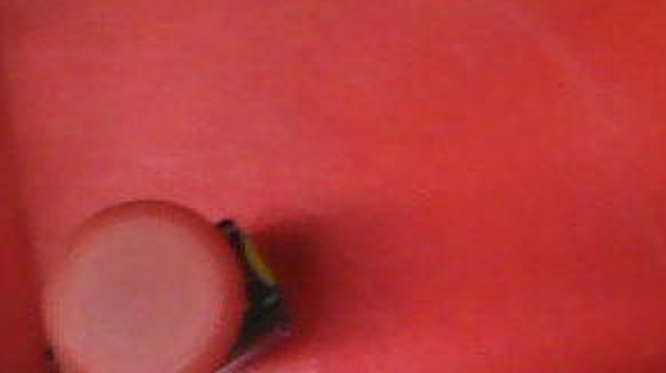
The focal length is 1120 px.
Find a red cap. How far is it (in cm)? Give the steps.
Pixel: (145, 289)
Edges: (46, 300), (246, 300)
Apparent size = 246 - 46 = 200 px
Actual size: about 3.8 cm
Distance = focal length * actual size / apparent size = 1120 * 3.8 / 200 = 21.3 cm
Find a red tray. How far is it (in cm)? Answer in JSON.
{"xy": [623, 113], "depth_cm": 28.4}
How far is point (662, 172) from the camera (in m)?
0.281
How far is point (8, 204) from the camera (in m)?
0.283
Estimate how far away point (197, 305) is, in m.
0.213
